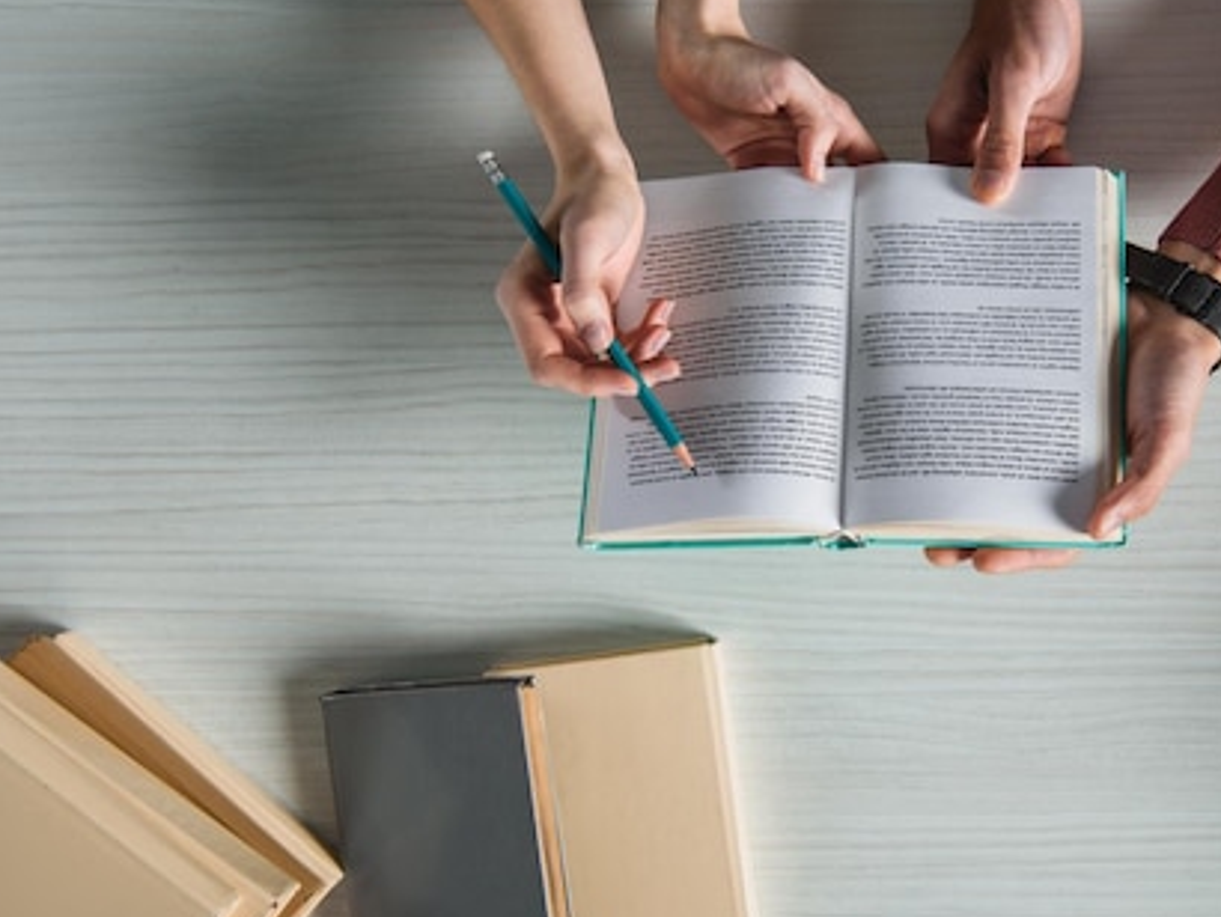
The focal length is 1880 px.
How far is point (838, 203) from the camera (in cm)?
100.5
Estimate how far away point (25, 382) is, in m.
1.093
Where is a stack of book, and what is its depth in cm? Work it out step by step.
Location: (543, 855)
Edge pixels: (352, 879), (740, 826)
Size in pixels = sqrt((740 - 352)**2 + (879 - 826)**2) = 392 px
True size ~ 21.5 cm
Depth = focal length * true size / size in pixels = 1880 * 21.5 / 392 = 103.1 cm
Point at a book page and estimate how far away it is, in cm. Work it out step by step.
Location: (734, 364)
Edge pixels: (695, 537), (778, 168)
Size in pixels = sqrt((778 - 695)**2 + (537 - 168)**2) = 378 px
True size ~ 19.7 cm
Depth = focal length * true size / size in pixels = 1880 * 19.7 / 378 = 98.0 cm
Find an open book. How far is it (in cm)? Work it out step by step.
Location: (874, 361)
Edge pixels: (594, 415), (1118, 314)
Size in pixels = sqrt((1118 - 594)**2 + (415 - 314)**2) = 534 px
True size ~ 27.6 cm
Depth = focal length * true size / size in pixels = 1880 * 27.6 / 534 = 97.2 cm
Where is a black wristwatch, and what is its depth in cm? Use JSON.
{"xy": [1189, 296], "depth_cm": 102.0}
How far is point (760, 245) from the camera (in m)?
0.996
